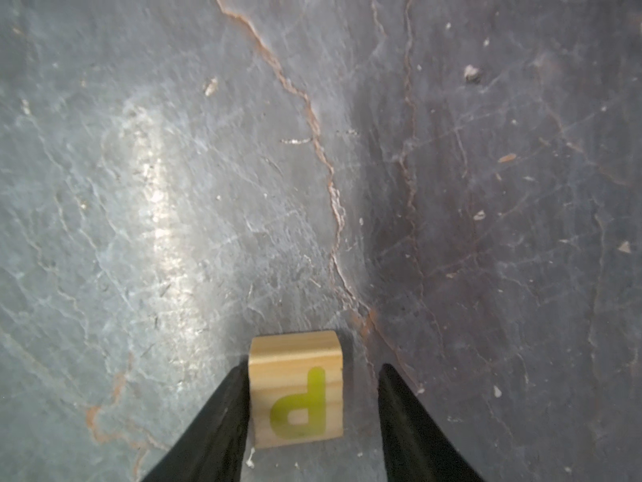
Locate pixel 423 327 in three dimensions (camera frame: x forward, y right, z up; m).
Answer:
(0.107, 0.039, -0.031)

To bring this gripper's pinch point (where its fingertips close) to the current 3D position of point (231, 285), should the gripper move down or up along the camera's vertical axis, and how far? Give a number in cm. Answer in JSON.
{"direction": "up", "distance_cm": 3.4}

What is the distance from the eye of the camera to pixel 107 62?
3.02 inches

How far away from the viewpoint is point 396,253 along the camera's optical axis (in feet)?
0.33

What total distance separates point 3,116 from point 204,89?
58 mm

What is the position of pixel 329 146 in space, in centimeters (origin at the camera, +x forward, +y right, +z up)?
(9.0, 0.3, 3.0)

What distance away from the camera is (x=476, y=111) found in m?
0.10

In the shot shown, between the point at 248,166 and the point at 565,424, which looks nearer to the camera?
the point at 248,166

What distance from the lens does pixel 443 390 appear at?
11.3 cm

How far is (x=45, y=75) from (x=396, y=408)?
134 millimetres

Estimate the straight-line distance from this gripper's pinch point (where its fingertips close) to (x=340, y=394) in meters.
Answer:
0.009

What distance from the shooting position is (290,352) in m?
0.09

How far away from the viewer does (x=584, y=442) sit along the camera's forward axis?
12.9 cm

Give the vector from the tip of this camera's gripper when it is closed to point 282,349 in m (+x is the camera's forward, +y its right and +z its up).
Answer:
(-0.005, -0.011, 0.014)

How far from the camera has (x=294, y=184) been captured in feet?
0.30

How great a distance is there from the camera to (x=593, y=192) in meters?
0.11

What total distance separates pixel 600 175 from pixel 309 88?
0.382ft

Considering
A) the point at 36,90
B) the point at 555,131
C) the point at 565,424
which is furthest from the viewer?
the point at 565,424

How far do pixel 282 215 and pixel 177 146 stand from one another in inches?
1.52

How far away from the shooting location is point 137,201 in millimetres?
84

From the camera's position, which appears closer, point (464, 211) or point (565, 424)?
point (464, 211)

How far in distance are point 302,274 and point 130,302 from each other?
0.192ft

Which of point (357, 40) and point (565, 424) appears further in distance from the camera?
point (565, 424)

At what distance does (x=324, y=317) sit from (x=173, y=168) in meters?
0.07

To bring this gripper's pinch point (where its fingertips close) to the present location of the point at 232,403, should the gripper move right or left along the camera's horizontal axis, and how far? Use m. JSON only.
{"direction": "left", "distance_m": 0.024}

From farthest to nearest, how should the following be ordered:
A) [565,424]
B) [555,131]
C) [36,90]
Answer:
[565,424], [555,131], [36,90]

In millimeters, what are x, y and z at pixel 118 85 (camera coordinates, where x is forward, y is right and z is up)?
(78, -61, 44)
